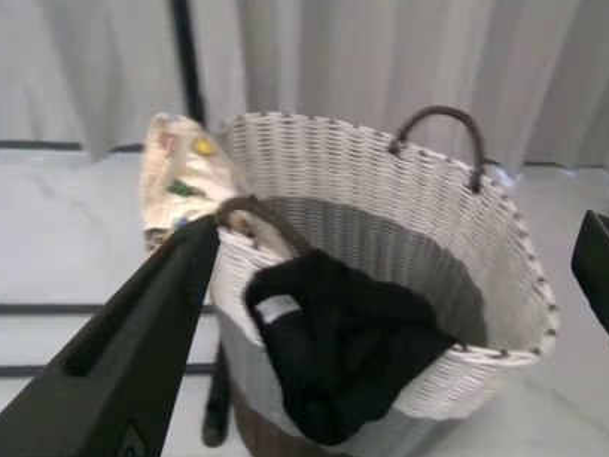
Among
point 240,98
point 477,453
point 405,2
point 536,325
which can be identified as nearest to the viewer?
point 536,325

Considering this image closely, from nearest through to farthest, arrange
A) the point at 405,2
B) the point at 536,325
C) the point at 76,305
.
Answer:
1. the point at 536,325
2. the point at 76,305
3. the point at 405,2

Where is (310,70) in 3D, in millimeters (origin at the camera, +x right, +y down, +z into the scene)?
(19, -410, 1269)

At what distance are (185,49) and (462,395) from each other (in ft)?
1.631

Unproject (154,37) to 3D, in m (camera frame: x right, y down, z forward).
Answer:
(-0.389, -0.500, 1.325)

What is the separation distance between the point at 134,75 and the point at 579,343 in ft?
4.298

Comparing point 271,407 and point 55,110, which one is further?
point 55,110

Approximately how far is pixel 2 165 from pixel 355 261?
1.059 m

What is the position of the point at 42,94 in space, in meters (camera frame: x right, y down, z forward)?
(-0.709, -0.366, 1.408)

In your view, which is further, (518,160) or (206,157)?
(518,160)

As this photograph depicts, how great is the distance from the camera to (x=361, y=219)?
789 mm

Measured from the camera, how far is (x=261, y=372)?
0.580 meters

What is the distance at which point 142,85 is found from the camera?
1.397m

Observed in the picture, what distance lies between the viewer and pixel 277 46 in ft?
4.111

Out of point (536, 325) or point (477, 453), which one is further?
point (477, 453)

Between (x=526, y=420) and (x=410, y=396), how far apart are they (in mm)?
485

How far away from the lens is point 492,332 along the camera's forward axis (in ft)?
1.888

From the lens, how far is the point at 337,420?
408mm

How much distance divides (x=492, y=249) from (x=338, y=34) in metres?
0.856

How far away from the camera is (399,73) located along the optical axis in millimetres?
1327

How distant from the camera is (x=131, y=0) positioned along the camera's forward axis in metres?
1.268

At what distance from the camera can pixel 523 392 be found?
868 millimetres

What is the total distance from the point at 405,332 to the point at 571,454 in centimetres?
61.7
